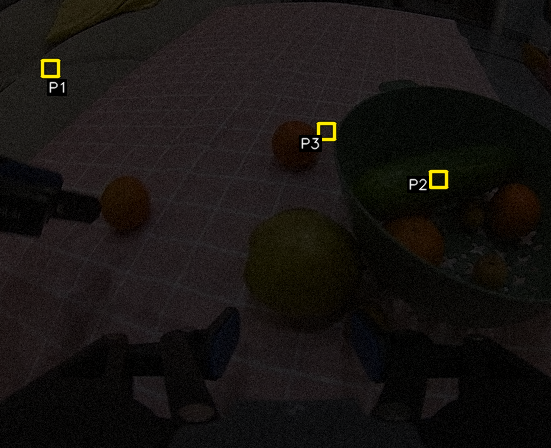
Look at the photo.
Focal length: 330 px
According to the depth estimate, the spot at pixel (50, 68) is 71 cm from the camera.
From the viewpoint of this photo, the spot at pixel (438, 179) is 20 cm away.
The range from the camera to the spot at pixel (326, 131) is 35 cm.
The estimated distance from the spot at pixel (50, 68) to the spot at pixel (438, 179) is 99 cm.
